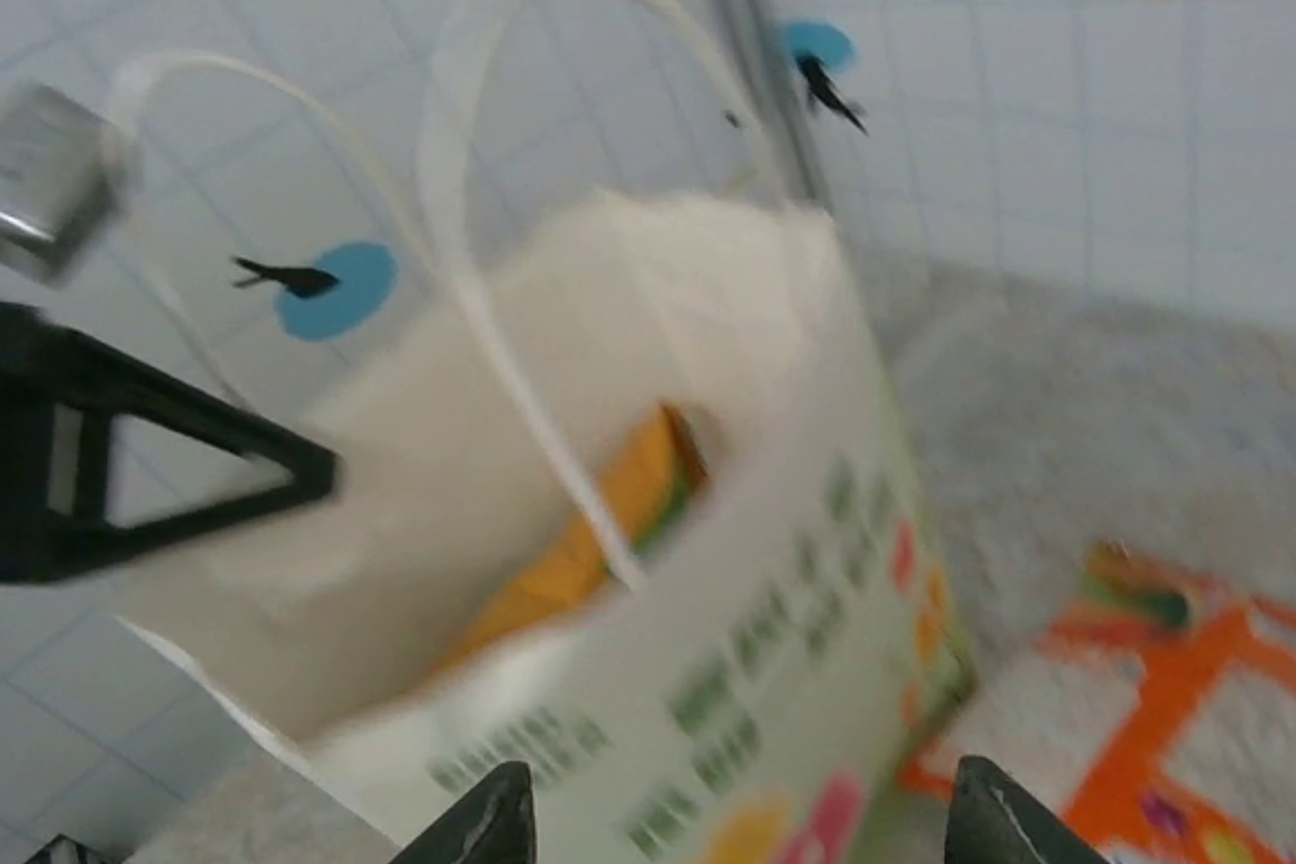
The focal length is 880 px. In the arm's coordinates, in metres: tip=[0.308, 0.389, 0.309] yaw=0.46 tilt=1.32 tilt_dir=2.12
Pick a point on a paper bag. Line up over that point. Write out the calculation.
Paper bag: at (717, 710)
Where the gripper would land: below the picture
Offset right in the picture ~ -0.038 m
Offset up in the picture ~ 0.079 m
Picture right, in the arm's axes = (cos(yaw), sin(yaw)) = (cos(0.46), sin(0.46)) = (0.896, 0.444)
Picture up, in the arm's axes = (-sin(yaw), cos(yaw)) = (-0.444, 0.896)
Move = offset right * picture right + offset up * picture up = -0.038 * (0.896, 0.444) + 0.079 * (-0.444, 0.896) = (-0.069, 0.054) m
Goal = tip + move = (0.308, 0.389) + (-0.069, 0.054) = (0.239, 0.443) m
Distance to move = sqrt((-0.069)**2 + 0.054**2) = 0.088 m
Lined up before moving (within 0.02 m)? 0.088 >= 0.02, so no
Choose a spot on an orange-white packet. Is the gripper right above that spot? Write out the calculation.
Orange-white packet: at (1187, 721)
Where the gripper would land: below the picture
Offset right in the picture ~ 0.093 m
Offset up in the picture ~ 0.143 m
Picture right, in the arm's axes = (cos(yaw), sin(yaw)) = (cos(0.46), sin(0.46)) = (0.896, 0.444)
Picture up, in the arm's axes = (-sin(yaw), cos(yaw)) = (-0.444, 0.896)
Move = offset right * picture right + offset up * picture up = 0.093 * (0.896, 0.444) + 0.143 * (-0.444, 0.896) = (0.020, 0.169) m
Goal = tip + move = (0.308, 0.389) + (0.020, 0.169) = (0.328, 0.558) m
Distance to move = sqrt(0.020**2 + 0.169**2) = 0.170 m
Lined up (within 0.02 m)? 0.170 >= 0.02, so no
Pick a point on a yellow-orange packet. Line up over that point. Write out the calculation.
Yellow-orange packet: at (585, 536)
Where the gripper would land: below the picture
Offset right in the picture ~ -0.103 m
Offset up in the picture ~ 0.188 m
Picture right, in the arm's axes = (cos(yaw), sin(yaw)) = (cos(0.46), sin(0.46)) = (0.896, 0.444)
Picture up, in the arm's axes = (-sin(yaw), cos(yaw)) = (-0.444, 0.896)
Move = offset right * picture right + offset up * picture up = -0.103 * (0.896, 0.444) + 0.188 * (-0.444, 0.896) = (-0.176, 0.123) m
Goal = tip + move = (0.308, 0.389) + (-0.176, 0.123) = (0.132, 0.512) m
Distance to move = sqrt((-0.176)**2 + 0.123**2) = 0.215 m
Lined up before moving (within 0.02 m)? 0.215 >= 0.02, so no
